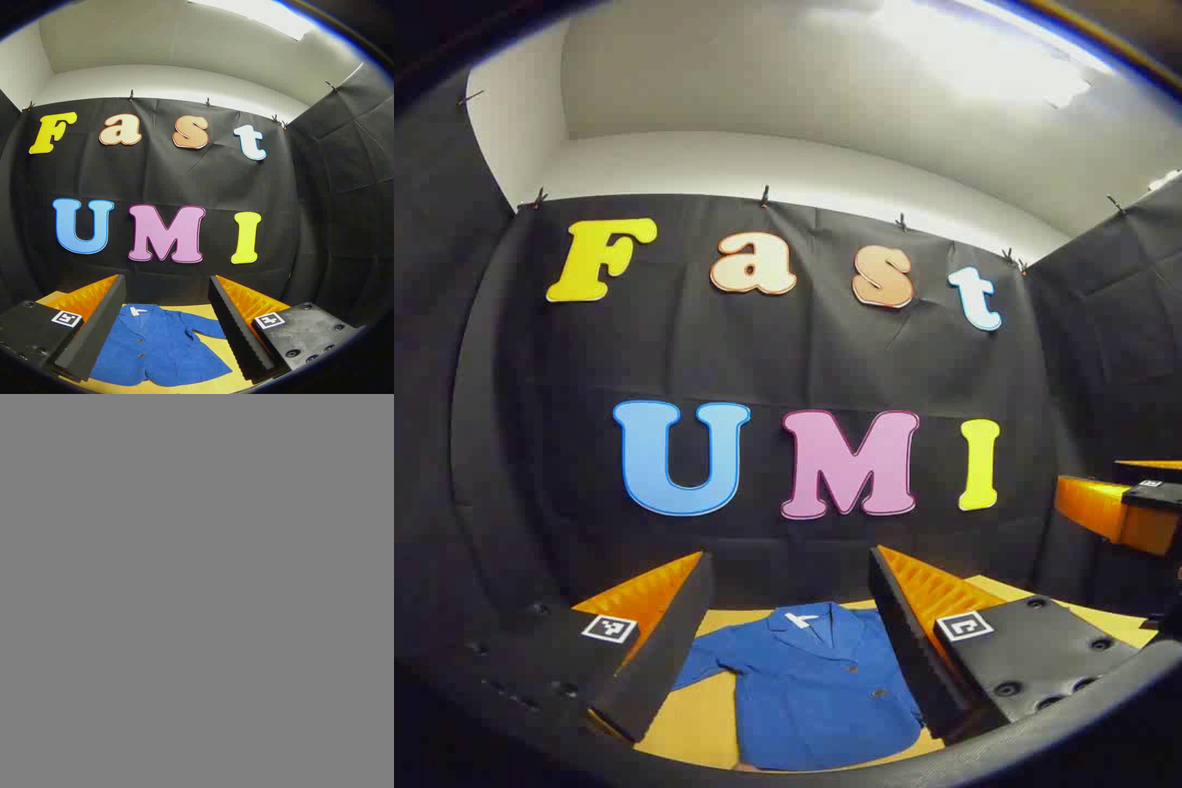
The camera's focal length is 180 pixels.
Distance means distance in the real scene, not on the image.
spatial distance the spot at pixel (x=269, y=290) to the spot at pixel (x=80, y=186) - 51 inches
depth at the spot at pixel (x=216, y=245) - 34 inches
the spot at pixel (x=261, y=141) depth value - 43 inches
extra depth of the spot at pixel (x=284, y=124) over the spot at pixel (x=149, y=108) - 15 inches
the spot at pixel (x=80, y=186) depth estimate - 29 inches
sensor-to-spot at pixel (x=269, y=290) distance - 35 inches
